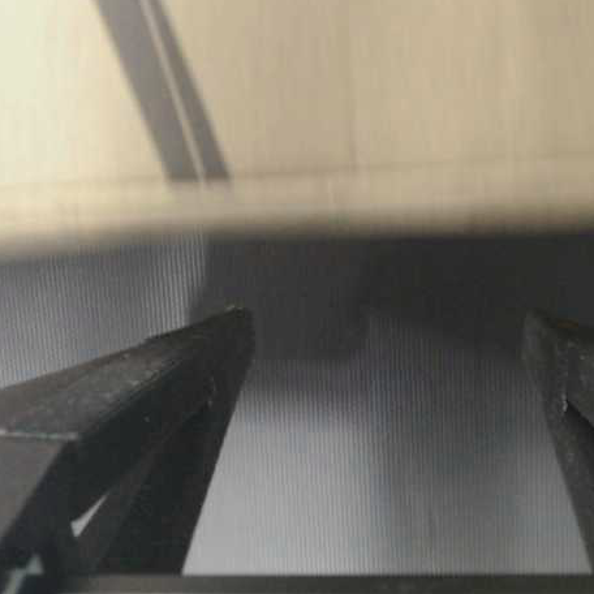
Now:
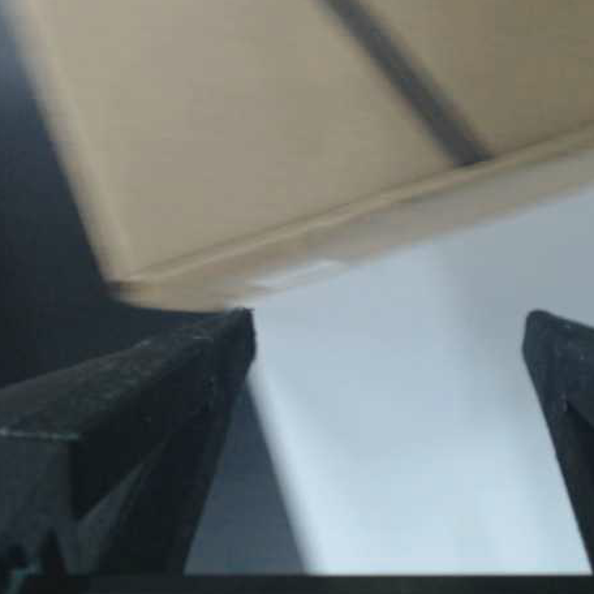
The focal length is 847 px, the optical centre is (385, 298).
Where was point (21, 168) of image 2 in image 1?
out of view
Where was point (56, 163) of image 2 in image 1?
out of view
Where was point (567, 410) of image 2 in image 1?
on the gripper
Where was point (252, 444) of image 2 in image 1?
out of view
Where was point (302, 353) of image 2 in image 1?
out of view
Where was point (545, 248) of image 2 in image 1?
out of view
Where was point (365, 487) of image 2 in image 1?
out of view
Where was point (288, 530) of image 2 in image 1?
out of view
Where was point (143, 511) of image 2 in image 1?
on the gripper
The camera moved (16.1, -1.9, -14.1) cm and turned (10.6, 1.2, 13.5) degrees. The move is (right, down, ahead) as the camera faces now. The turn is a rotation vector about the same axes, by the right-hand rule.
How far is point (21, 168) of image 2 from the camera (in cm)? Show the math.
Match in image 1: out of view, so can't triangulate
Depth ≈ 32.1 cm
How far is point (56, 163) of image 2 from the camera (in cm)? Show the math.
Match in image 1: out of view, so can't triangulate
Depth ≈ 32.1 cm
